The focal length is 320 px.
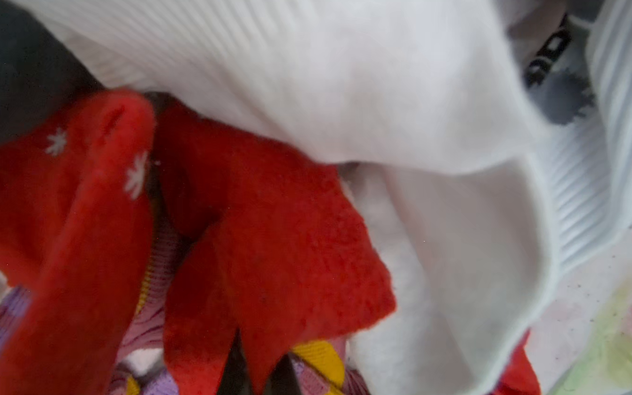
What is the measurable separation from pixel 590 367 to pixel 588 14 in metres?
0.229

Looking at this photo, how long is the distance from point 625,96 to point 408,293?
8.9cm

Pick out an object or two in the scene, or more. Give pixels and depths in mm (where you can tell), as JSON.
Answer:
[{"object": "white sock", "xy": [303, 28], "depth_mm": 45}, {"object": "red snowflake sock", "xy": [283, 234]}]

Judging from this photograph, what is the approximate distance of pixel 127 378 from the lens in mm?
145

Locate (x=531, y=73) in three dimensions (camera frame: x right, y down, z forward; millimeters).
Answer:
(80, -45, 133)

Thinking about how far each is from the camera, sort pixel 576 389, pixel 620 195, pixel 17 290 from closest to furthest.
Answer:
pixel 17 290, pixel 620 195, pixel 576 389

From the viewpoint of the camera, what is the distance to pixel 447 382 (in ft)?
0.376

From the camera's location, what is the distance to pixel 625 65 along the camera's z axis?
112mm

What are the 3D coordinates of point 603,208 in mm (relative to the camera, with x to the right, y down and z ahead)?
(110, 2, 148)

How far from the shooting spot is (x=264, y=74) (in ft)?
0.168

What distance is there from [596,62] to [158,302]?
0.565 ft

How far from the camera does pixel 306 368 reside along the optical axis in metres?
0.147

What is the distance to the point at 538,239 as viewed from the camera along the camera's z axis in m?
0.071

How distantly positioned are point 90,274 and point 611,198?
17.4 cm

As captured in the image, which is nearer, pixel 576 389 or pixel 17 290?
pixel 17 290

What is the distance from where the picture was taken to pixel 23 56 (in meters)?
0.066

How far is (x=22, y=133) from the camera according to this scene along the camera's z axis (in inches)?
3.22

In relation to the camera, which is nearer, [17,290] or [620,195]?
[17,290]
